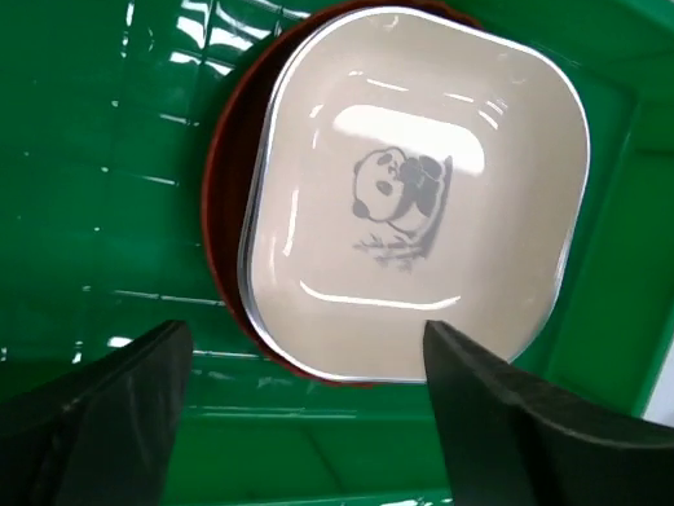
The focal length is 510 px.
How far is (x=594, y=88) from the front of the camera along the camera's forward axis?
28.6cm

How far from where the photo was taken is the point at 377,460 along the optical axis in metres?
0.25

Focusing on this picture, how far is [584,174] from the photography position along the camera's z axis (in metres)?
0.21

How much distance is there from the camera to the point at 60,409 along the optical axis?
8.0 cm

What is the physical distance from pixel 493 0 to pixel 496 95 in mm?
44

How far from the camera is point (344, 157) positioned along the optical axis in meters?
0.21

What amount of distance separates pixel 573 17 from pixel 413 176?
99 mm

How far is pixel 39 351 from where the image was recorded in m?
0.20

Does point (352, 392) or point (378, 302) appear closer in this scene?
point (378, 302)

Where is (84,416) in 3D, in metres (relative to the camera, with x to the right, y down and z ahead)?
(-0.042, 0.027, 0.082)

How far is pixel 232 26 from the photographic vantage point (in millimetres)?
204

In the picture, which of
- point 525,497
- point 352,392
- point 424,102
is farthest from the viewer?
point 352,392

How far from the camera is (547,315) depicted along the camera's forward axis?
23.3 centimetres

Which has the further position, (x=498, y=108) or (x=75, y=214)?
(x=498, y=108)

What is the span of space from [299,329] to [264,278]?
0.03 meters

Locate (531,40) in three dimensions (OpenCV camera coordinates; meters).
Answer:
(0.096, -0.105, 0.256)

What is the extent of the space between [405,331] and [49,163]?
161 millimetres

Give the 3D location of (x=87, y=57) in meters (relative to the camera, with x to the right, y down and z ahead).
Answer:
(-0.092, -0.072, 0.186)

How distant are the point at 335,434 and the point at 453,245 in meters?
0.11

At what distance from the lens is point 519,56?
199 millimetres

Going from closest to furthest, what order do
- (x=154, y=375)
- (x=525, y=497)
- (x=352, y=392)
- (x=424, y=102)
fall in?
(x=525, y=497) → (x=154, y=375) → (x=424, y=102) → (x=352, y=392)

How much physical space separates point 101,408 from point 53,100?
0.464ft

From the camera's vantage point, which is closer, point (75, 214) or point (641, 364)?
point (75, 214)
